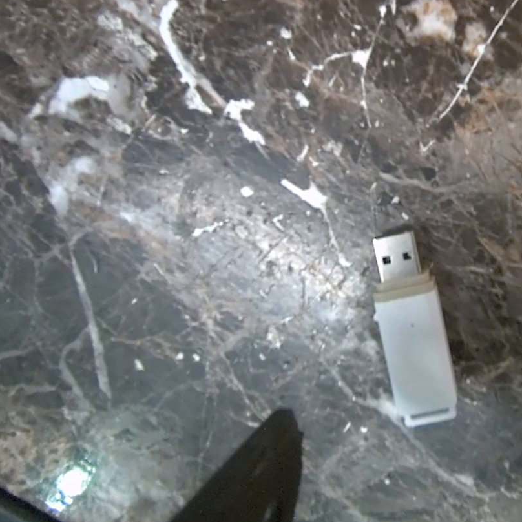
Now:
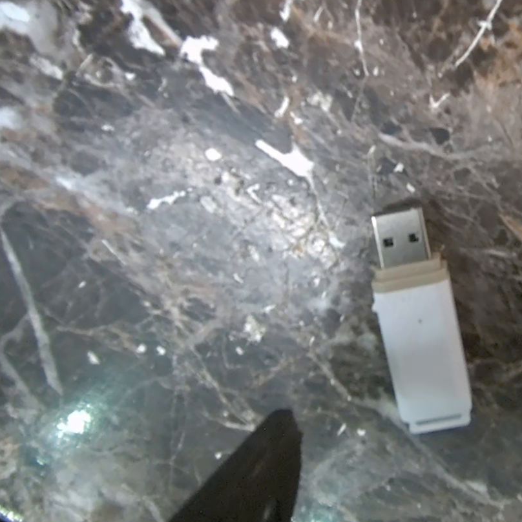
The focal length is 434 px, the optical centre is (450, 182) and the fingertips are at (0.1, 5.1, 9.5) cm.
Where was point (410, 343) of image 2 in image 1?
[404, 345]
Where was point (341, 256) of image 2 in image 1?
[348, 273]
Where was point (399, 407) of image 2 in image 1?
[396, 406]
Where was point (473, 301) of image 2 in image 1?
[458, 311]
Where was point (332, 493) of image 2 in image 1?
[338, 487]
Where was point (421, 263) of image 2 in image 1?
[413, 277]
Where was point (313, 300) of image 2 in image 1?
[324, 312]
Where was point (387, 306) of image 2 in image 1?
[385, 314]
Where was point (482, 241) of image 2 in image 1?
[464, 259]
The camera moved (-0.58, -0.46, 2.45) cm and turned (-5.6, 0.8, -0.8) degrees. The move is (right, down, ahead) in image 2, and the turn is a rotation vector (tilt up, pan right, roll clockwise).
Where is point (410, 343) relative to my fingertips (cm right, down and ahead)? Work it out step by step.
Match in image 1: (404, 345)
Lens distortion: small
Corrected for the turn = (404, 345) rotated by (5.6, -0.8, 0.8) degrees = (397, 298)
Disparity in y = 298 - 343 = -45 px
Pixels from centre = 298 - 182 = 116 px
Depth = (focal length * move down - pixels from centre * move ahead) / disparity = (434 * (-0.46) - 116 * 2.45) / (-45) = (-199.64 - 284.2) / (-45) = -483.84 / (-45) = 10.8 cm
Right of the camera ≈ -1.0 cm
Down from the camera ≈ 3.7 cm
From the fingertips = (right, down, depth) - fingertips = (-1.0, 3.7, 10.8) - (0.1, 5.1, 9.5) = (-1.1, -1.4, 1.3) cm
Would the fingertips close on that exact spot? no
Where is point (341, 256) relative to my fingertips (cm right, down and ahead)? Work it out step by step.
Match in image 1: (348, 273)
Lens distortion: small
Corrected for the turn = (348, 273) rotated by (5.6, -0.8, 0.8) degrees = (342, 228)
Disparity in y = 228 - 256 = -28 px
Pixels from centre = 228 - 182 = 46 px
Depth = (focal length * move down - pixels from centre * move ahead) / disparity = (434 * (-0.46) - 46 * 2.45) / (-28) = (-199.64 - 112.7) / (-28) = -312.34 / (-28) = 11.2 cm
Right of the camera = (x - centre x) * depth / focal length = (341 - 450) * 11.2 / 434 = -2.8 cm
Down from the camera = (y - centre y) * depth / focal length = (256 - 182) * 11.2 / 434 = 1.9 cm
From the fingertips = (right, down, depth) - fingertips = (-2.8, 1.9, 11.2) - (0.1, 5.1, 9.5) = (-2.9, -3.2, 1.7) cm
Would the fingertips close on that exact spot? no
